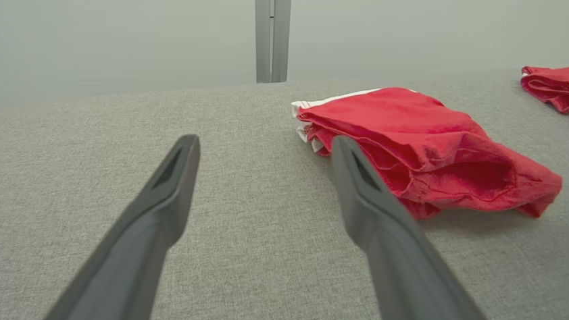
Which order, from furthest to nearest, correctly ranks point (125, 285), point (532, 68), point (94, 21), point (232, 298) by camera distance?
point (94, 21), point (532, 68), point (232, 298), point (125, 285)

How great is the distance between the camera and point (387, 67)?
2.788ft

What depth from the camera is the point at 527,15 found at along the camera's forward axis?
85.2cm

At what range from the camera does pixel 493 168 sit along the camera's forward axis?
0.807ft

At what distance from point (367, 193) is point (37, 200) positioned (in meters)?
0.291

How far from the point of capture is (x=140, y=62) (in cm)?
70.9

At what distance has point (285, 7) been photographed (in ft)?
2.328

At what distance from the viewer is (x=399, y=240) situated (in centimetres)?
8.1

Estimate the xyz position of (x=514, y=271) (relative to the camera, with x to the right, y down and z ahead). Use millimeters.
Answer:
(158, 76, 245)

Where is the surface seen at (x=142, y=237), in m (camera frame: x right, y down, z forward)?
(-0.030, 0.017, 0.069)

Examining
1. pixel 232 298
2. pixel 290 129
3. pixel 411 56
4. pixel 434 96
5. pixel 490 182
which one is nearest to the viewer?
pixel 232 298

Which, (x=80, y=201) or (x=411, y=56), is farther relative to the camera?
(x=411, y=56)

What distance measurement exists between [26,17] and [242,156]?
2.093ft

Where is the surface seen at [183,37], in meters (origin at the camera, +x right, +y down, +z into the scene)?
(-0.225, -0.276, 0.697)

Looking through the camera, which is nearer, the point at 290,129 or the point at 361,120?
the point at 361,120

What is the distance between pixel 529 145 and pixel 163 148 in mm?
381

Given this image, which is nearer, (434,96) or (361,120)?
(361,120)

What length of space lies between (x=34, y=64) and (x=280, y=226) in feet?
2.405

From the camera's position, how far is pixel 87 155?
314 mm

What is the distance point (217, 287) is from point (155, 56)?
63.7 centimetres

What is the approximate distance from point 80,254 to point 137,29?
0.589m

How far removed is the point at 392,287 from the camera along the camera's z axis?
0.250 feet

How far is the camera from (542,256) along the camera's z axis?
25.5cm
